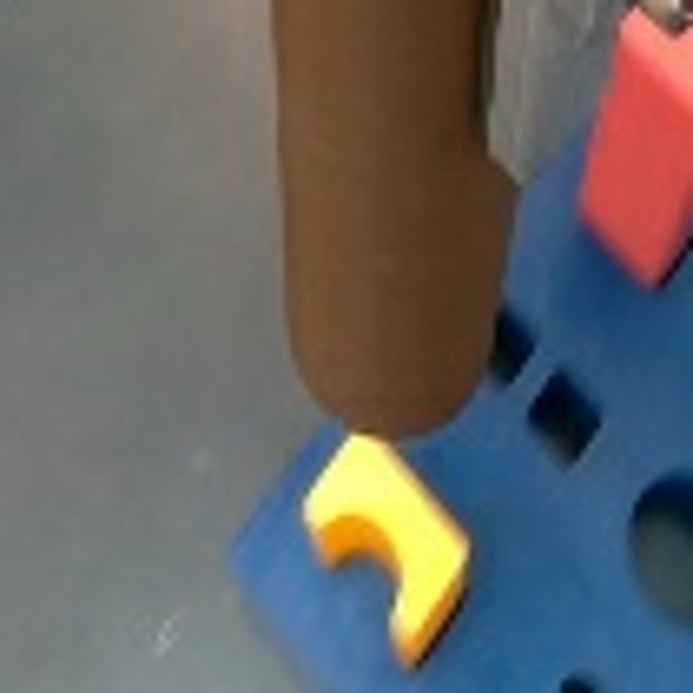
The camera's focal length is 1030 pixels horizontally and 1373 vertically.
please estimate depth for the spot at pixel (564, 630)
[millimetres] The camera is 375 mm from the spot at pixel (564, 630).
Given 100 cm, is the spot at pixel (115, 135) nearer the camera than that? yes
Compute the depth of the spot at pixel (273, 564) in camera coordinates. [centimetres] I'd estimate 38.9 cm.
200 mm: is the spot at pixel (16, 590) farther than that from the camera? yes
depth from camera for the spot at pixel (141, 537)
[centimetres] That's 44.6 cm.
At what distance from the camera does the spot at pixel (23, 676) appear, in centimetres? Estimated at 43.5 cm.
